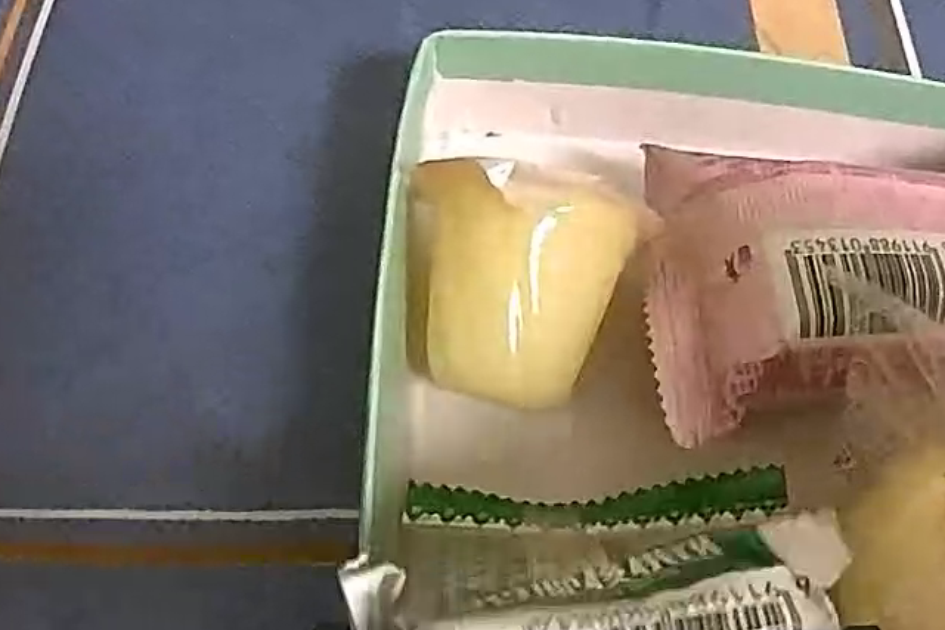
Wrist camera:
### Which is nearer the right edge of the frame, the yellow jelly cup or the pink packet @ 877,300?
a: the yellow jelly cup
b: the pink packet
b

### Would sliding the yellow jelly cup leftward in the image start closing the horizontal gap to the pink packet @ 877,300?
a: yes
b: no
b

